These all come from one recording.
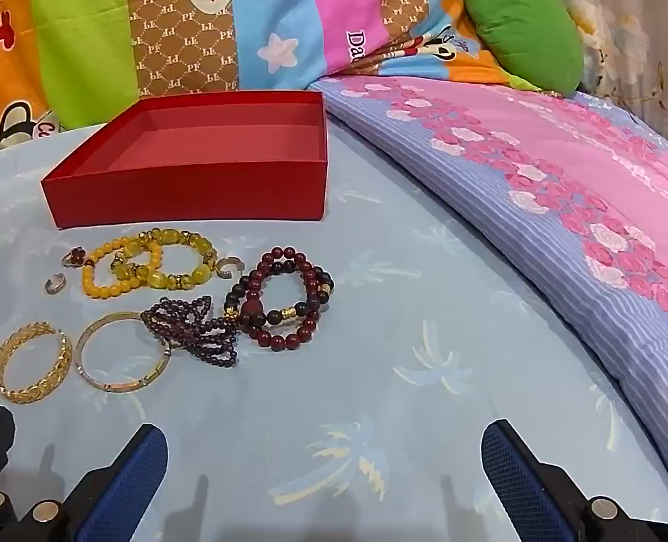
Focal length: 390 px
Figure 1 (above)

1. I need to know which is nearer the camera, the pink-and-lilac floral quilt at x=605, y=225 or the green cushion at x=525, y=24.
The pink-and-lilac floral quilt.
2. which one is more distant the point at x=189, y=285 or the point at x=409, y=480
The point at x=189, y=285.
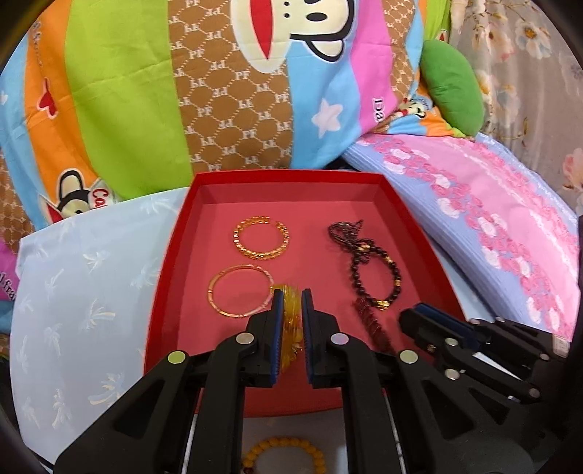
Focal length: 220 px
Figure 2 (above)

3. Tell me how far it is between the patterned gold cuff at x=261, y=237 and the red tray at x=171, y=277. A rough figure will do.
About 110 millimetres.
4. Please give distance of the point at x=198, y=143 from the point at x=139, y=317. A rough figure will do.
About 216 millimetres.
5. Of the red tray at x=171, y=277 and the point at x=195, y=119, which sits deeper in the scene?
The point at x=195, y=119.
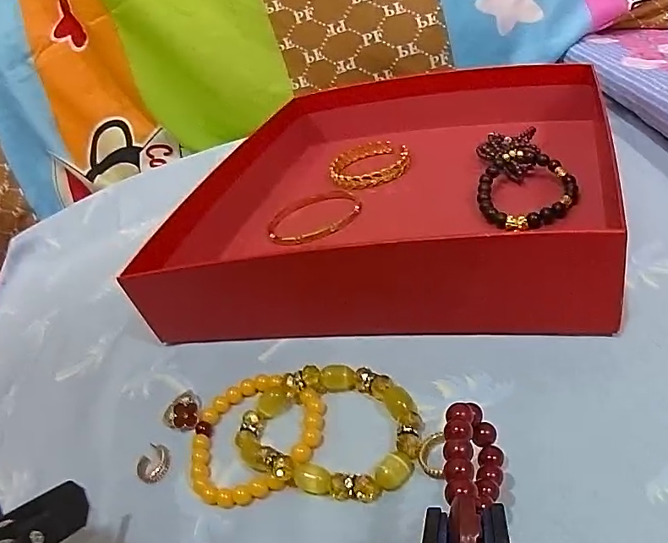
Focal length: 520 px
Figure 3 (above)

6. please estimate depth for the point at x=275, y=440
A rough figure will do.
About 207 millimetres.
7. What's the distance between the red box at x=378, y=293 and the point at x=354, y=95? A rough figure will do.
About 256 millimetres.
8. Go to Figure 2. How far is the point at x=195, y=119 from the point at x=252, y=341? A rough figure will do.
About 262 millimetres.
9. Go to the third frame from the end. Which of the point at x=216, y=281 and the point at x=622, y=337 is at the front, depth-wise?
The point at x=622, y=337.
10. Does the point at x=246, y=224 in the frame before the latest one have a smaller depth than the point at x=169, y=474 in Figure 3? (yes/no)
No.
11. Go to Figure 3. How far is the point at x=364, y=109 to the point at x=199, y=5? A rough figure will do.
About 197 millimetres.
